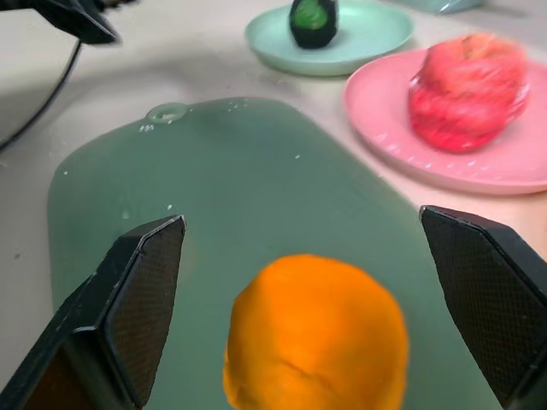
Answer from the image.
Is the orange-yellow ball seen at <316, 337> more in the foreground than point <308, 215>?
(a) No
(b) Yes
(b)

